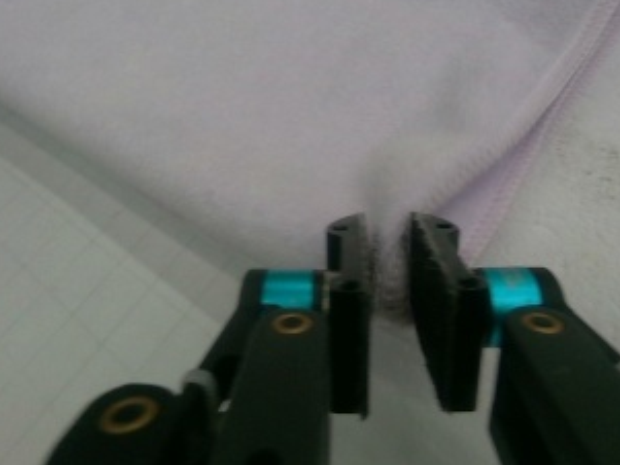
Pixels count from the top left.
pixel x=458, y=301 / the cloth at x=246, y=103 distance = 0.130 meters
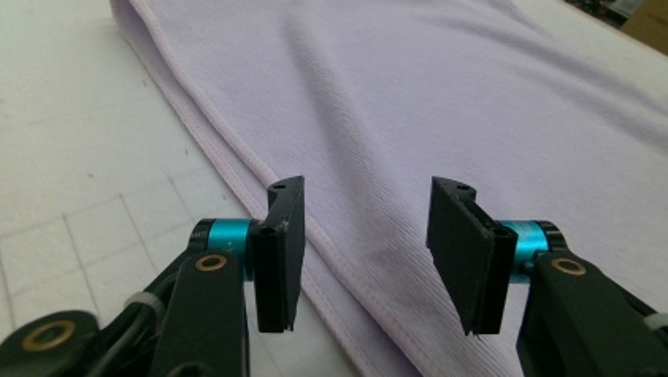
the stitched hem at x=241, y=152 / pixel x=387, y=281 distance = 0.092 meters
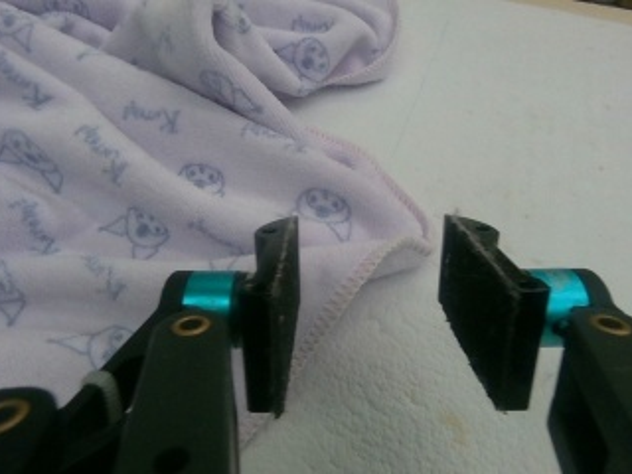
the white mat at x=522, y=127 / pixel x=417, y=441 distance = 0.166 meters
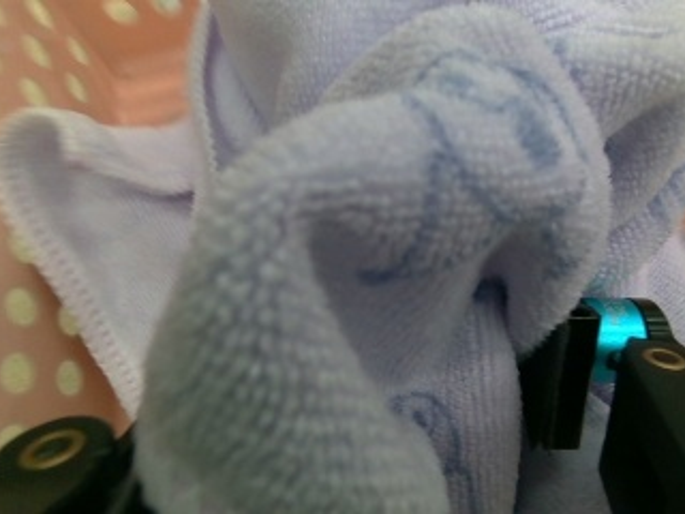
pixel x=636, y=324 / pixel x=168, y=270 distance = 0.126 meters
